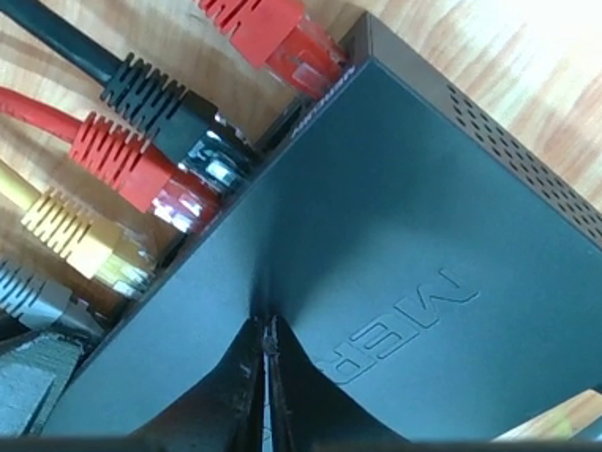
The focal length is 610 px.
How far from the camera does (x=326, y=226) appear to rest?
12.8cm

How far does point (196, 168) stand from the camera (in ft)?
0.43

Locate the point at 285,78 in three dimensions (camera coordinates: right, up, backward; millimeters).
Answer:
(-3, 28, -119)

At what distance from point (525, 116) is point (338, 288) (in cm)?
5.6

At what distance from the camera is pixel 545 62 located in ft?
0.43

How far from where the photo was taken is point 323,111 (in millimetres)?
113

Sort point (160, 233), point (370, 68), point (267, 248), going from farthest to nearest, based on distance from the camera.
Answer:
point (160, 233), point (267, 248), point (370, 68)

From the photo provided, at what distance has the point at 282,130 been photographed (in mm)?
137

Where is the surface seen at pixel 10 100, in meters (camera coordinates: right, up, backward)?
(-0.062, 0.027, -0.128)

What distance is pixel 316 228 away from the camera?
12.8 cm

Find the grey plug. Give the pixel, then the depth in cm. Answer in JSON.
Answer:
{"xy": [22, 290], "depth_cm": 15.8}

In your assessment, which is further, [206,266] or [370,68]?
[206,266]

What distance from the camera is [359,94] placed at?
0.363 ft

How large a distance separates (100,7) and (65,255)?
0.06 metres

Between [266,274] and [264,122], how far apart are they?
0.04 metres

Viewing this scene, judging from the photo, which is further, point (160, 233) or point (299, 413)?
point (160, 233)

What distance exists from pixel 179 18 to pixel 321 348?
0.269ft

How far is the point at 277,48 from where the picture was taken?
0.12 m
